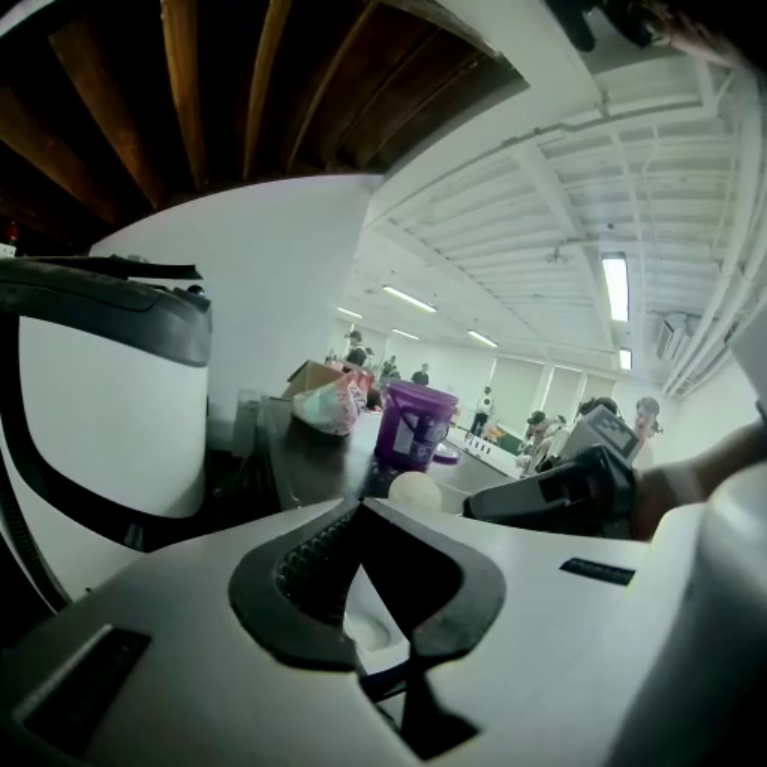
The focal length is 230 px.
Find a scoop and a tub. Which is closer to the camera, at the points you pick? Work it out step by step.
Scoop: pixel (415, 490), depth ≈ 18.2 cm
Tub: pixel (412, 423), depth ≈ 44.3 cm
Compare the depths: 18.2 < 44.3
Answer: scoop
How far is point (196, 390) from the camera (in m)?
0.337
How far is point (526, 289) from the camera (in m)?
2.625
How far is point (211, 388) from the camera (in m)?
1.350
